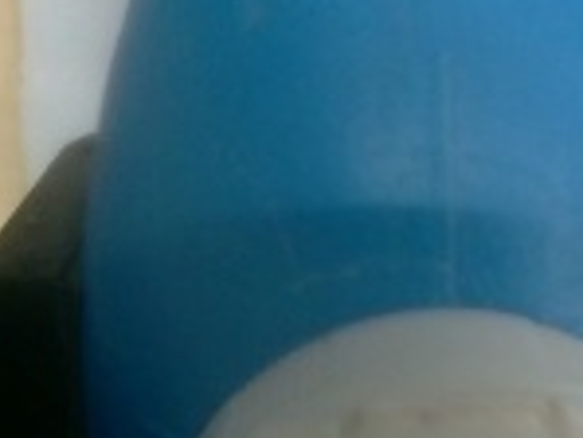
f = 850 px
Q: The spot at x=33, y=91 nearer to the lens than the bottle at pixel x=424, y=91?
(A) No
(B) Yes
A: A
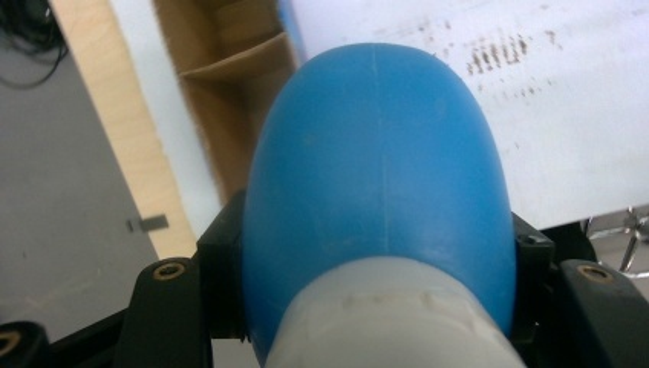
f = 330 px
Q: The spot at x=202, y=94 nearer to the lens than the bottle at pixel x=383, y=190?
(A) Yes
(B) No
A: B
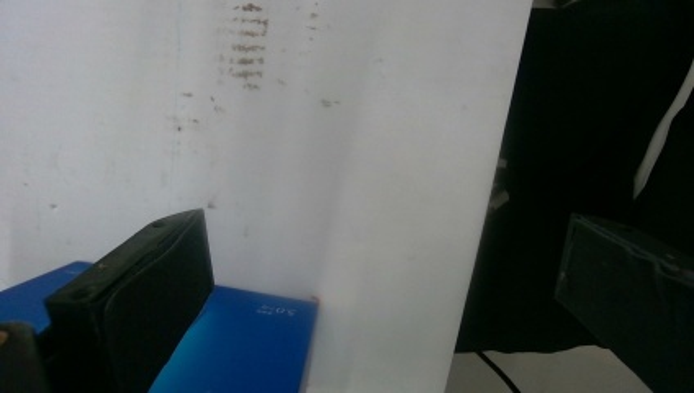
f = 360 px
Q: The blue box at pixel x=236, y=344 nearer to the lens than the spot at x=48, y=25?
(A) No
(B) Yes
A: B
